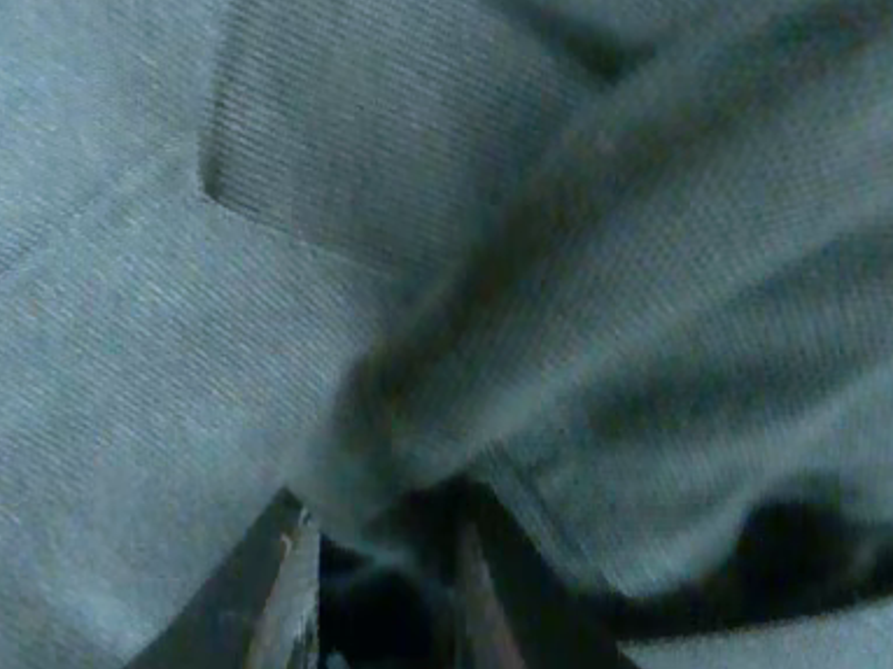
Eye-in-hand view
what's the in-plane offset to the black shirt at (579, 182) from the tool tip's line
right 23 millimetres, up 41 millimetres
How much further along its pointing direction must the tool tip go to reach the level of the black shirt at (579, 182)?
13 millimetres
